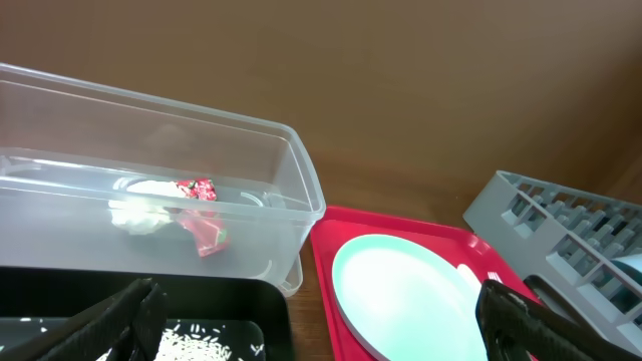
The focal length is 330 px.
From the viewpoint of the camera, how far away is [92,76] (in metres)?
0.500

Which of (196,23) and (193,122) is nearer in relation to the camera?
(193,122)

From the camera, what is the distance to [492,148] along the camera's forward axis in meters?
0.728

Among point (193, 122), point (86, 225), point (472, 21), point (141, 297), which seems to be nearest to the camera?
point (141, 297)

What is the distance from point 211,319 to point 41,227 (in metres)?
0.136

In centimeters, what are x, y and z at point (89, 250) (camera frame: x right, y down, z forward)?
(-16.8, 5.0, 23.3)

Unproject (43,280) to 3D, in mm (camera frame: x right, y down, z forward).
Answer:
(-185, 66, 214)

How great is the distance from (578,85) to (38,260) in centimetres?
91.1

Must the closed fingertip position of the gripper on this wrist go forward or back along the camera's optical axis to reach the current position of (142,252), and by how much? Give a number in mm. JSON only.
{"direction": "forward", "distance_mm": 149}

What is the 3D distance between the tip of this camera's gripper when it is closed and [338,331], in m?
0.229

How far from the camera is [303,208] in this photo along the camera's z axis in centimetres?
30.2

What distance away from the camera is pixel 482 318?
9.2cm

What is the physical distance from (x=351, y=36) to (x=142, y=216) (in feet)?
1.477

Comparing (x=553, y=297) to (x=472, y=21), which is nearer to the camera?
(x=553, y=297)

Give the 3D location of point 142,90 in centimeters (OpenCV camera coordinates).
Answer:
(-29.1, -14.8, 52.5)

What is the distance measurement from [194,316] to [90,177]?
0.706ft

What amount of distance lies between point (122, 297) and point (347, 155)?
0.597 m

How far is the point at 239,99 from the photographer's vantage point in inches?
22.17

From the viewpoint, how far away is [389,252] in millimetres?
413

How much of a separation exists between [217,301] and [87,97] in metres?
0.253

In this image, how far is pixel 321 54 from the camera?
55.0 cm

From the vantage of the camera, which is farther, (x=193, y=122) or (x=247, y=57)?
(x=247, y=57)

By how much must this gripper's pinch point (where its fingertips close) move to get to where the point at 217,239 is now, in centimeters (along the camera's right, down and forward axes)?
(-8.0, 1.1, 15.7)

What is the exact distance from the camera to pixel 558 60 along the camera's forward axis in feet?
2.106

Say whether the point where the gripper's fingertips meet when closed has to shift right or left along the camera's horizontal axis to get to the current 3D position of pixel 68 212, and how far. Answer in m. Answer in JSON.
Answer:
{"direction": "left", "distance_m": 0.164}

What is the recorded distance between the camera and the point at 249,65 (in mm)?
536

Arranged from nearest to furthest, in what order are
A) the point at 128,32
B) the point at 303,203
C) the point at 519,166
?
the point at 303,203 < the point at 128,32 < the point at 519,166
